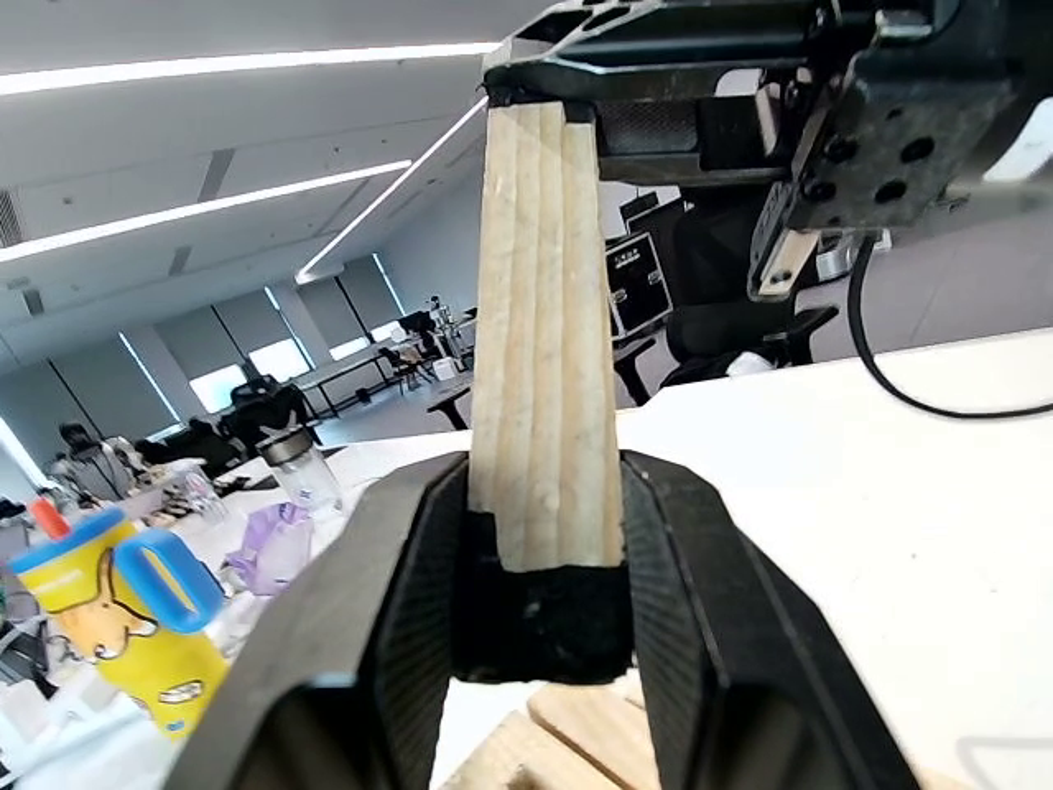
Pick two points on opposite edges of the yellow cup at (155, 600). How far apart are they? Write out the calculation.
Real size ≈ 11.6 cm
Endpoints: (87, 659), (199, 564)
Size in the image = sqrt((199 - 87)^2 + (659 - 564)^2) = 147 px
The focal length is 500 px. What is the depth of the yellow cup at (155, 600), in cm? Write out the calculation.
Distance = focal length * real size / size in the image = 500 * 11.6 / 147 = 39.5 cm
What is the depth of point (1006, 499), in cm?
31.3
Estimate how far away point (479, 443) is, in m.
0.095
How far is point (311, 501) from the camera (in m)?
0.668
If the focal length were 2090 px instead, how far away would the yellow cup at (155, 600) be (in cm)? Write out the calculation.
Distance = focal length * real size / size in the image = 2090 * 11.6 / 147 = 164.9 cm
